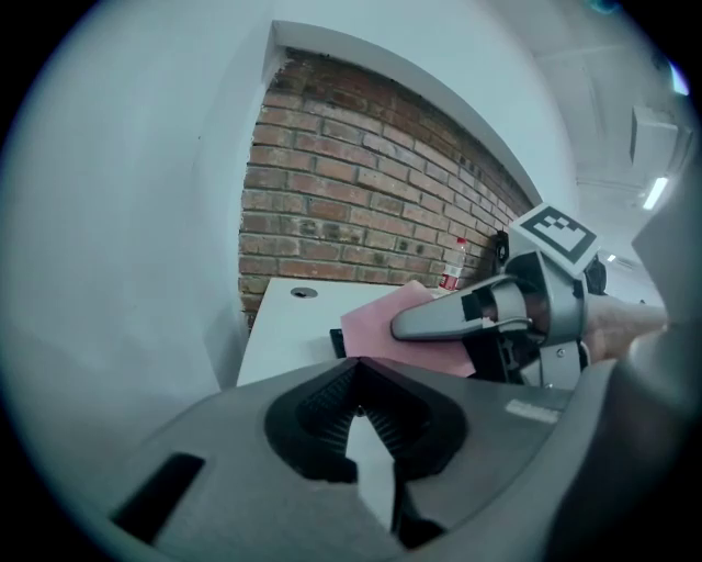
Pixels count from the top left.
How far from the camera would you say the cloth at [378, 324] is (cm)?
15.6
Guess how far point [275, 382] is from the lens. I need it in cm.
6.9
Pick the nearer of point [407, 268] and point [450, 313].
point [450, 313]
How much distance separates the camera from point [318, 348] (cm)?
23.7
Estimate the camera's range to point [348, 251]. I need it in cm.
50.3
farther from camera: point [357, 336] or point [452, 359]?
point [357, 336]
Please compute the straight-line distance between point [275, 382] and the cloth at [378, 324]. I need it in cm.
10.7
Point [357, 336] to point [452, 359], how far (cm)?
8.9
